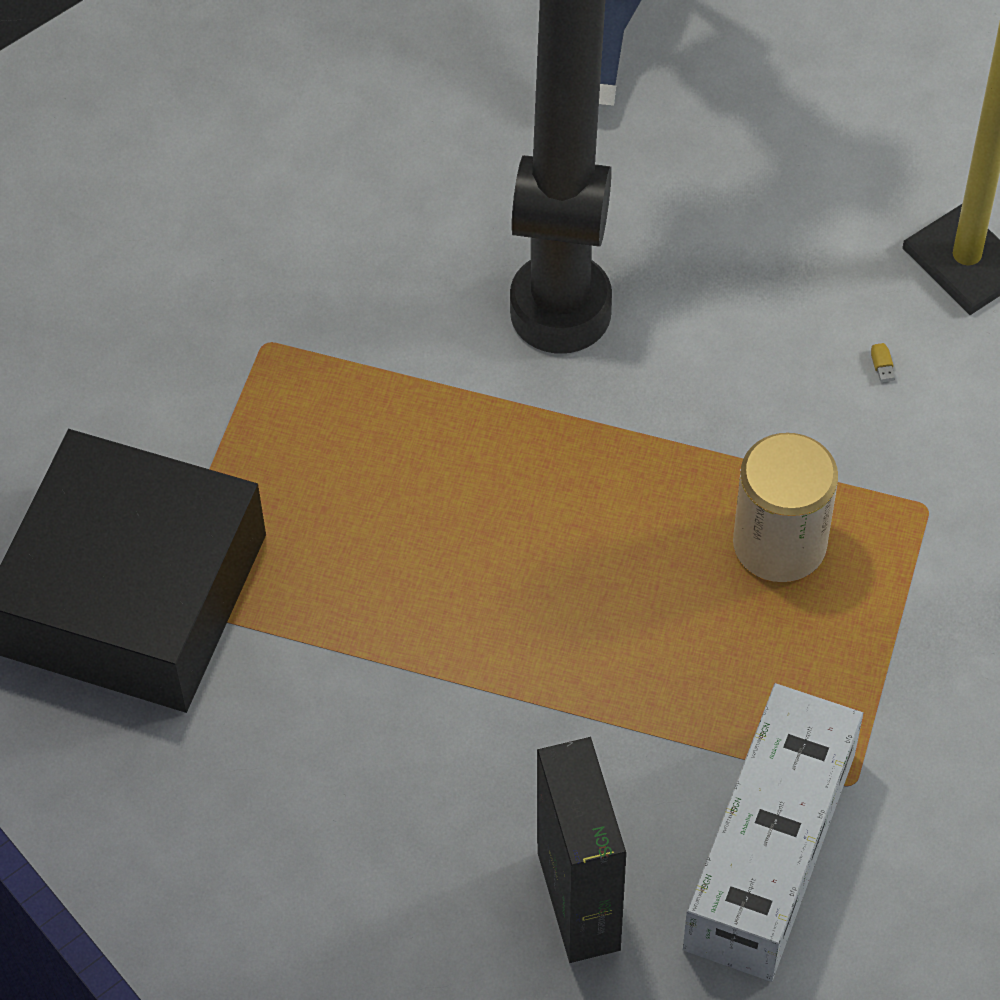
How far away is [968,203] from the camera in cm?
234.4

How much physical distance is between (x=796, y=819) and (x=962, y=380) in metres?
0.463

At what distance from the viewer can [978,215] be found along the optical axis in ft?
7.712

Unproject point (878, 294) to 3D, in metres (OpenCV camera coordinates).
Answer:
(0.316, -0.171, 2.413)

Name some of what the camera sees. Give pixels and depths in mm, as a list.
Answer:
- box (580, 849): 1965 mm

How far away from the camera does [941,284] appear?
2.411m

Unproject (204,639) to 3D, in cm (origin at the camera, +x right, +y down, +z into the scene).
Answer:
(-22.5, 10.6, 220.7)

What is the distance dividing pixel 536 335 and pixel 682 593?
0.846ft

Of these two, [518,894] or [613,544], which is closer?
[518,894]

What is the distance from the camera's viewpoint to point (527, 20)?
8.443 feet

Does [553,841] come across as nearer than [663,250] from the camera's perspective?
Yes

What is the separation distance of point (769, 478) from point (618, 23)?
1.591 ft

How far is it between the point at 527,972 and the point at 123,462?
0.505 meters

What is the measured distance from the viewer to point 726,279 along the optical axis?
242.3 cm

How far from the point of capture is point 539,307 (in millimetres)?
2368

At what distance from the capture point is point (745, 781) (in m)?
2.101

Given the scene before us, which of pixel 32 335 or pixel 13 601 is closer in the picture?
pixel 13 601

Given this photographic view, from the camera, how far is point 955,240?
2.400 metres
